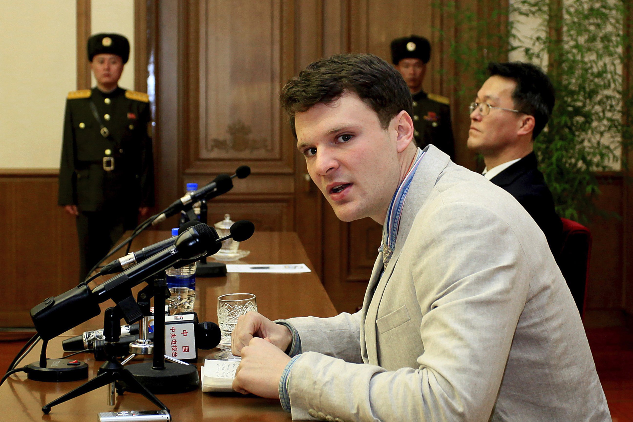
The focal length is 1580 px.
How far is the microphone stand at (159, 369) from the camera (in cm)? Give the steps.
Edges: (155, 275), (192, 390)
Physical size parallel to the image plane ~ 23.5 cm
Size in the image = sqrt((192 - 155)**2 + (390 - 275)**2) = 121 px
Depth = focal length * physical size / size in the image = 1580 * 23.5 / 121 = 306.9 cm
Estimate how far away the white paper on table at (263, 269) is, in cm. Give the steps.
Edges: (226, 269), (309, 268)
Physical size parallel to the image plane ~ 22.2 cm
Size in the image = sqrt((309 - 226)**2 + (269 - 268)**2) = 83 px
Depth = focal length * physical size / size in the image = 1580 * 22.2 / 83 = 422.6 cm
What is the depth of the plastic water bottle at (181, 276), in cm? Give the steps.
Edges: (179, 228), (175, 314)
Physical size parallel to the image plane ~ 19.5 cm
Size in the image = sqrt((179 - 175)**2 + (314 - 228)**2) = 86 px
Depth = focal length * physical size / size in the image = 1580 * 19.5 / 86 = 358.3 cm
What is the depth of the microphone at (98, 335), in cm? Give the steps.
Edges: (62, 346), (138, 325)
Physical size parallel to the image plane ~ 16.4 cm
Size in the image = sqrt((138 - 62)**2 + (346 - 325)**2) = 79 px
Depth = focal length * physical size / size in the image = 1580 * 16.4 / 79 = 328.0 cm
